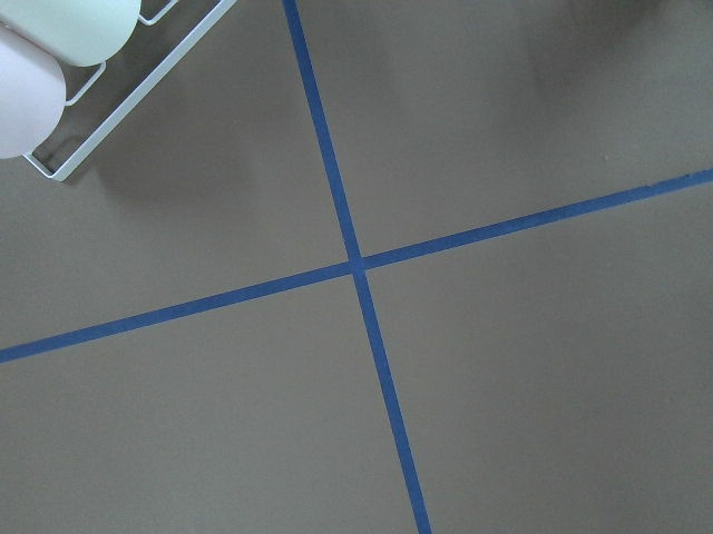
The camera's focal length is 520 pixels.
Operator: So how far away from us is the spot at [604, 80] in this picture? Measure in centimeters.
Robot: About 39.7 centimeters.
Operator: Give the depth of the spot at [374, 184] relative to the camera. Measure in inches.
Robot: About 15.6 inches.
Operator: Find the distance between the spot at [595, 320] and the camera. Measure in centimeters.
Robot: About 39.5 centimeters.
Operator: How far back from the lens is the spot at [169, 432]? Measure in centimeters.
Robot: About 39.4 centimeters.
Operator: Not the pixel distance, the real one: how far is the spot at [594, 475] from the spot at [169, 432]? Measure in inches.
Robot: About 12.8 inches.
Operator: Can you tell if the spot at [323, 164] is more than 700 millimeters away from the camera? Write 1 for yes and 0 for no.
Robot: 0
